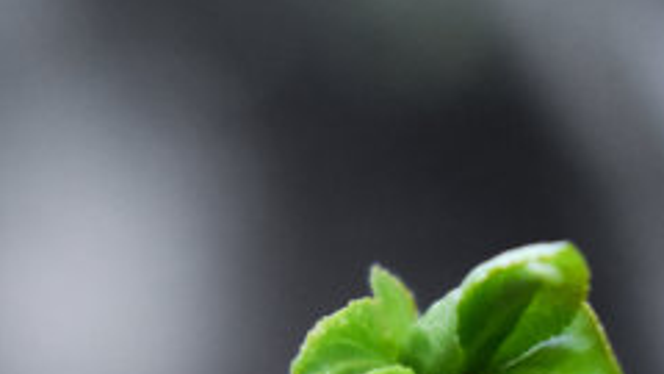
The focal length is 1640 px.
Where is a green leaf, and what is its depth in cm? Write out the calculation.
Position in the image: (474, 336)
Edge pixels: (300, 350), (601, 328)
Size in pixels = √((601 − 300)² + (350 − 328)²) = 302 px
Actual size ≈ 1.4 cm
Depth = focal length × actual size / size in pixels = 1640 × 1.4 / 302 = 7.6 cm
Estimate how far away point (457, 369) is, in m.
0.08
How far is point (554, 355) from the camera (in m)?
0.08
